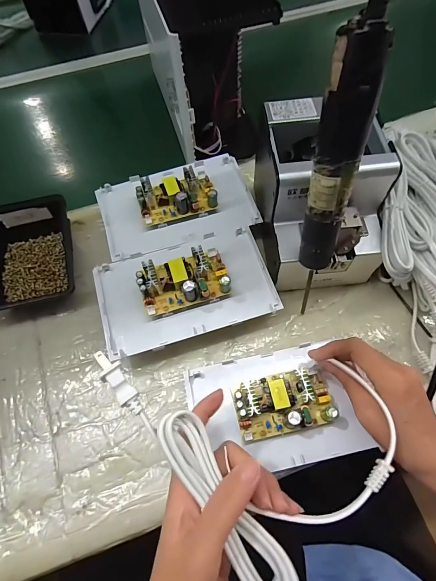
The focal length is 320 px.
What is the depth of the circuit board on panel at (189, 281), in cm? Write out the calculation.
Edges: (140, 293), (225, 266)
Physical span ≈ 10.0 cm
Span in the image = √((225 - 140)² + (293 - 266)²) = 89 px
Distance from the camera = focal length × physical span / span in the image = 320 × 10.0 / 89 = 36.0 cm
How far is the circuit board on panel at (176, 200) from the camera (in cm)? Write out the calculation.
Edges: (139, 205), (213, 185)
Physical span ≈ 10.1 cm
Span in the image = √((213 - 139)² + (205 - 185)²) = 77 px
Distance from the camera = focal length × physical span / span in the image = 320 × 10.1 / 77 = 42.0 cm
